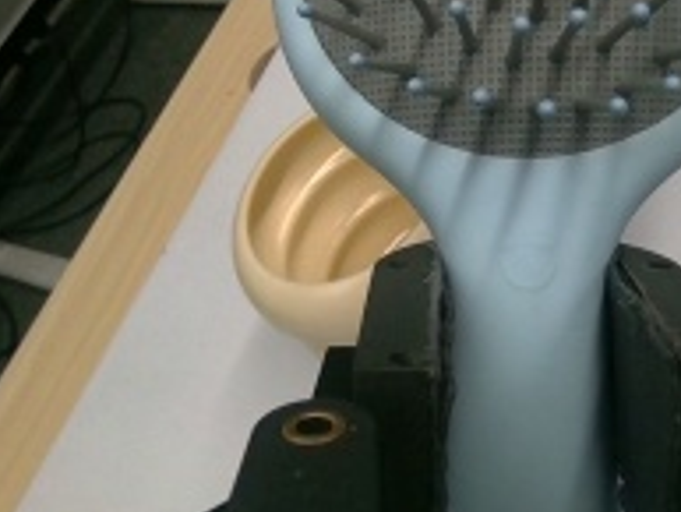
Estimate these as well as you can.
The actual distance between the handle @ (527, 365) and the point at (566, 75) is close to 4 cm.
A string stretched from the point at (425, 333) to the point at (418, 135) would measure 3 cm.
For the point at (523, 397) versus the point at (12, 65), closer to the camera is the point at (523, 397).
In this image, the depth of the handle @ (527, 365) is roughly 9 cm.
